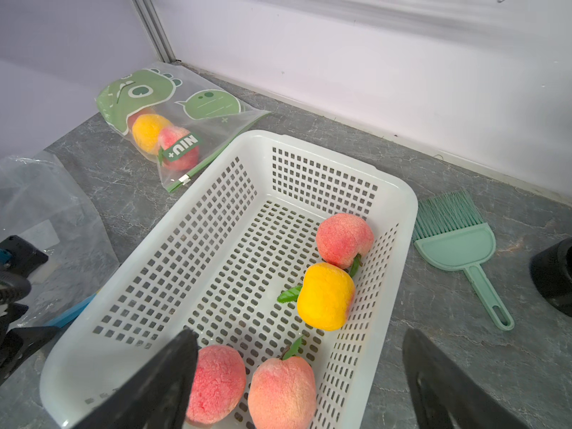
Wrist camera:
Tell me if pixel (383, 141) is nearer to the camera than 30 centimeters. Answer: No.
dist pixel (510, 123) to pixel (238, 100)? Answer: 50.3 centimeters.
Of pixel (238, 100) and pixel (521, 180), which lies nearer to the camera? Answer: Pixel (521, 180).
